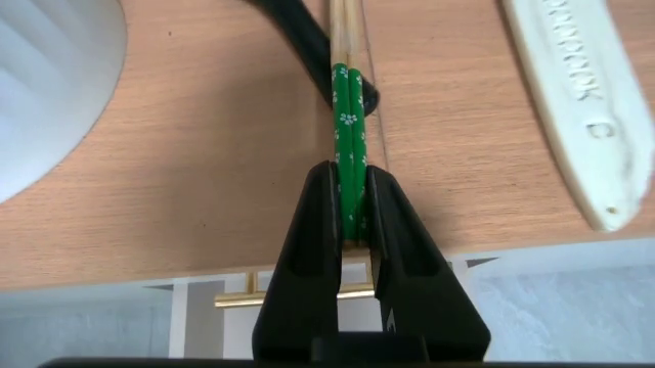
How far does the surface at (20, 67) lie from the point of view of this shot?
A. 5.0 in B. 9.1 in
A
Could you estimate how far the surface at (172, 144) is from the camera?
A. 3.3 in B. 22.6 in C. 12.0 in D. 6.3 in
D
Say whether the surface at (307, 77) is located less than 10 in from the camera that shot this.
A. Yes B. No
A
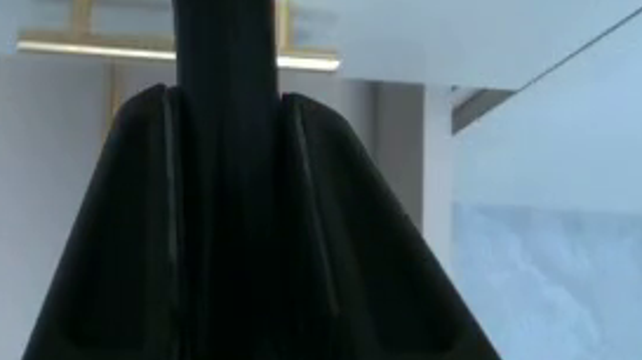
How far does the surface at (605, 262) lie from the point of view of this shot?
A. 43.2 in B. 19.9 in C. 9.1 in
A
Could you estimate how far the surface at (579, 100) is from the camera?
A. 38.7 in B. 21.1 in
B
Say whether the surface at (8, 328) is located less than 30 in from the camera that shot this.
A. Yes B. No
A
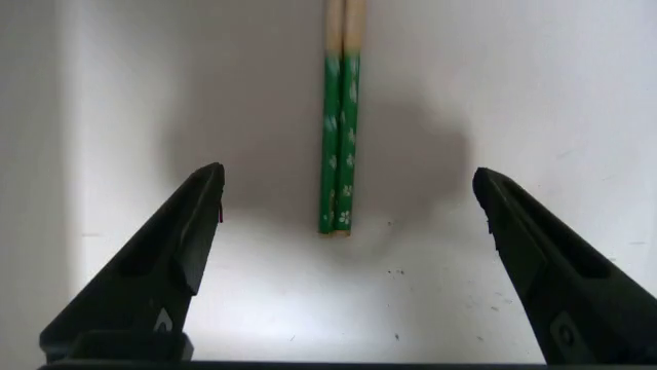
How far does the surface at (526, 332) lie from the point of view of this shot?
A. 2.3 in B. 10.7 in C. 3.8 in D. 6.4 in
D
Could you estimate how far the surface at (615, 65) is from the camera?
A. 5.6 in B. 8.6 in C. 3.6 in D. 13.2 in
A
Say whether the surface at (331, 210) is located less than 10 in from the camera that shot this.
A. No B. Yes
B
